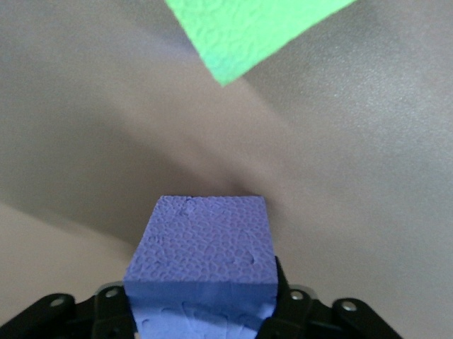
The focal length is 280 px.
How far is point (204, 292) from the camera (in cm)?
10.5
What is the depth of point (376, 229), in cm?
16.1
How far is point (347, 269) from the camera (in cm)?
17.6
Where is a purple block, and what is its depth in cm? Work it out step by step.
Location: (200, 279)
Edge pixels: (128, 267), (275, 267)
Size in the image = 275 - 128 = 147 px
Physical size: about 5.9 cm
Depth = focal length * physical size / size in the image = 280 * 5.9 / 147 = 11.2 cm
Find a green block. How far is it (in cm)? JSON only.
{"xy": [233, 33], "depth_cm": 7.0}
